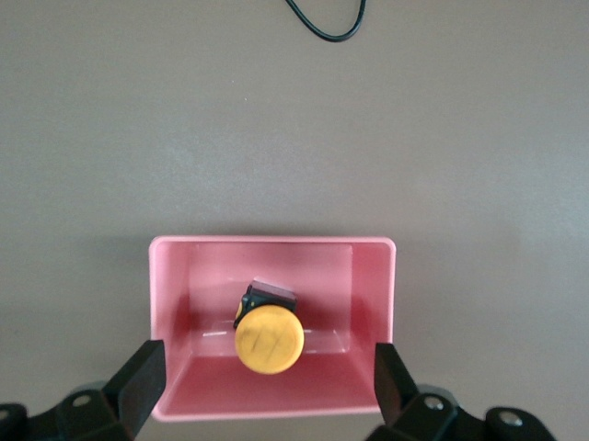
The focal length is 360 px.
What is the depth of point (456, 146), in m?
0.290
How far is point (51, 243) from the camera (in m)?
0.260
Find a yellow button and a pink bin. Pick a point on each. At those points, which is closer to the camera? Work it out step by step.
Yellow button: pixel (269, 334), depth ≈ 19.6 cm
Pink bin: pixel (340, 277), depth ≈ 28.2 cm
Depths: 19.6 < 28.2
Answer: yellow button
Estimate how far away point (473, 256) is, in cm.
29.5
